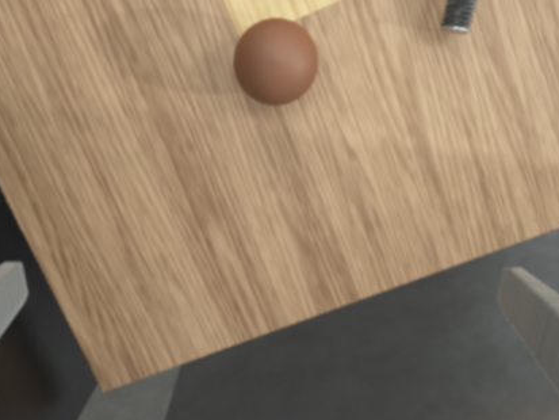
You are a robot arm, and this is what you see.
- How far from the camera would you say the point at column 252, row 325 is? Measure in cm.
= 37.8
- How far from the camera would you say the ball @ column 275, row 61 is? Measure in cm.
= 27.2
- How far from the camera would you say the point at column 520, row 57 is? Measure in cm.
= 33.4
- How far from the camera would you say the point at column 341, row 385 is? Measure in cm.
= 45.8
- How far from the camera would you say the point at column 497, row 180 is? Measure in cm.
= 35.6
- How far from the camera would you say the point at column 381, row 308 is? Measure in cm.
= 55.9
